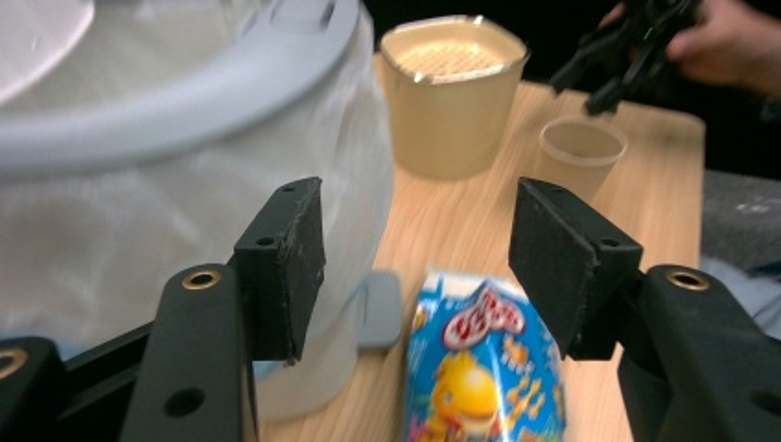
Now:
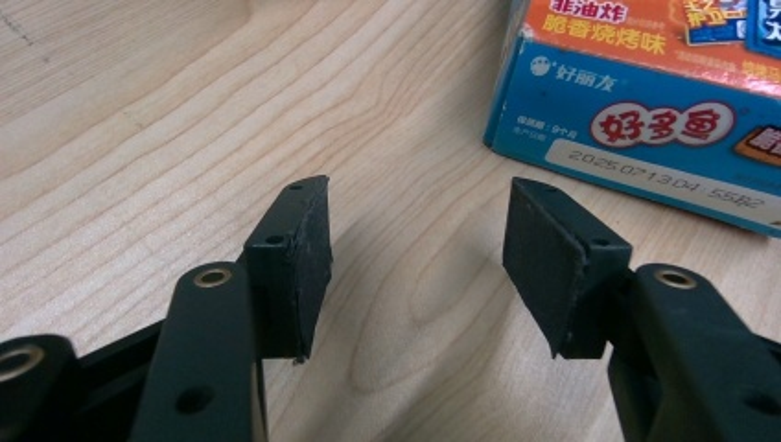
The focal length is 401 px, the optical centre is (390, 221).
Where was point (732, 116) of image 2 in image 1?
out of view
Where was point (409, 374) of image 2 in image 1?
out of view
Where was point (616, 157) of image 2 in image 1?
out of view
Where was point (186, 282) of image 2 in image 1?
on the gripper
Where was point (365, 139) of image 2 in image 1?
out of view
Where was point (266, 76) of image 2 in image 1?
out of view
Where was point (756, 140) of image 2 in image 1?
out of view
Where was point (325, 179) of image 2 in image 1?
on the gripper
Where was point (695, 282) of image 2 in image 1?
on the gripper
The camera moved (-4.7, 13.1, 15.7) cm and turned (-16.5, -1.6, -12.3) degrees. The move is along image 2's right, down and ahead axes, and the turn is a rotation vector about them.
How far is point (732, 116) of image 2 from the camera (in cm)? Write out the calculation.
In image 1: out of view, so can't triangulate
Depth ≈ 9.1 cm
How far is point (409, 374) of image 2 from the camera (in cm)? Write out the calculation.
In image 1: out of view, so can't triangulate
Depth ≈ 9.8 cm
